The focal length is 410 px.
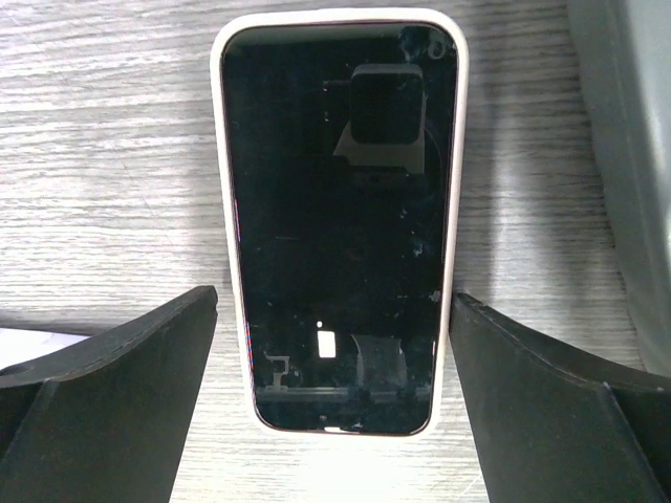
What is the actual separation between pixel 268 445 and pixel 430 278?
0.361 ft

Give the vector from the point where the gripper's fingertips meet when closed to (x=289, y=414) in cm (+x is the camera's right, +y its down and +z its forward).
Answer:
(-1.6, 4.7, 1.3)

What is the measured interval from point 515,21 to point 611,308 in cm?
10.4

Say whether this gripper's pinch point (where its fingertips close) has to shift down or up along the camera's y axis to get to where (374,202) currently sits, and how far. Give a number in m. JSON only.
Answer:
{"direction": "up", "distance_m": 0.034}

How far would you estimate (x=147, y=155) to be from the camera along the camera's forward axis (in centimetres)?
14.4

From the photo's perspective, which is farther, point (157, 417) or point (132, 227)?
point (132, 227)

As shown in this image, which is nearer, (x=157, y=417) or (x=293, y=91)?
(x=157, y=417)

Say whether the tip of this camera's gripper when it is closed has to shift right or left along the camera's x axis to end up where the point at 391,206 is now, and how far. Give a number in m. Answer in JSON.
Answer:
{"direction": "right", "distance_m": 0.021}

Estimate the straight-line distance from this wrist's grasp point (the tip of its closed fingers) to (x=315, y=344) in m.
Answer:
0.02

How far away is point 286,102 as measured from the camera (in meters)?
0.12

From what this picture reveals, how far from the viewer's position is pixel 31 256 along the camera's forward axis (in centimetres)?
16.2

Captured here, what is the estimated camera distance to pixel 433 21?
114 mm

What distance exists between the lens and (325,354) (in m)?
0.15

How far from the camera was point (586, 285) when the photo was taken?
14.5cm

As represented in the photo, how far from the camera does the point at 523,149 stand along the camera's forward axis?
0.13 metres

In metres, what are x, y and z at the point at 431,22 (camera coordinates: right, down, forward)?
(0.027, -0.064, 0.115)

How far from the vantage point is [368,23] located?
0.381ft

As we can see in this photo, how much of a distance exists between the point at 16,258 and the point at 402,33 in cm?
16.8

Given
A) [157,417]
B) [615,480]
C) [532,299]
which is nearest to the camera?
[615,480]

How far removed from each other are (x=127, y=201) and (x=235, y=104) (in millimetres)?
59

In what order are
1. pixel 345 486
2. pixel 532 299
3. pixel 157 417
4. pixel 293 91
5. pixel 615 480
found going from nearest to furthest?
pixel 615 480, pixel 157 417, pixel 293 91, pixel 532 299, pixel 345 486

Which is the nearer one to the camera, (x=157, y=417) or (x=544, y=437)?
(x=544, y=437)

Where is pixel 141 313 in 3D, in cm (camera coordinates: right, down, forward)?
(-8.0, 2.6, 16.6)

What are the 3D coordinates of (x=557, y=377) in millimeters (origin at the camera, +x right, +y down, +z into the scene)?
(41, 24, 76)

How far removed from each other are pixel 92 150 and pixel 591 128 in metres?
0.17

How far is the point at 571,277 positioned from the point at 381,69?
0.10 metres

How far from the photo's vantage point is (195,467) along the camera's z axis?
19.3cm
